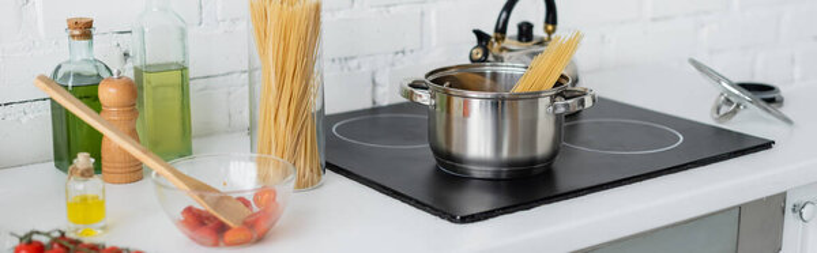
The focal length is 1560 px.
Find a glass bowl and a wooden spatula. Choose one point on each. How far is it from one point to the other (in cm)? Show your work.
Glass bowl: pixel (232, 182), depth ≈ 214.4 cm
Wooden spatula: pixel (149, 157), depth ≈ 201.9 cm
Gap in the image plane ≈ 10.1 cm
Depth gap = 214.4 - 201.9 = 12.5 cm
Total distance = sqrt(gap in the image plane^2 + depth gap^2) = sqrt(10.1^2 + 12.5^2) = 16.1 cm
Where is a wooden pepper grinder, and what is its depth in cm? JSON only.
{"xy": [125, 123], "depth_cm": 220.3}
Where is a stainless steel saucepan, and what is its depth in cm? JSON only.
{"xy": [493, 119], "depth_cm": 219.4}
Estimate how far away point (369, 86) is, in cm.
277.4
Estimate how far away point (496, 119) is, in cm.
219.2
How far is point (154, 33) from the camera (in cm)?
228.7
